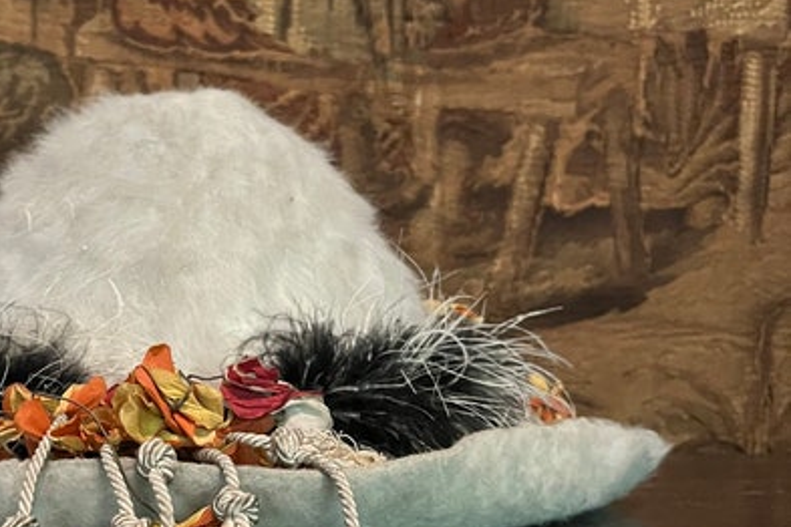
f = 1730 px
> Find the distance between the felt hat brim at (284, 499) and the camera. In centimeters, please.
67.3 centimeters
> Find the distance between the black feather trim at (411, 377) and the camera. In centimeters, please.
74.1 centimeters
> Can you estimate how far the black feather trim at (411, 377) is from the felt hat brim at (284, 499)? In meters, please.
0.102 meters
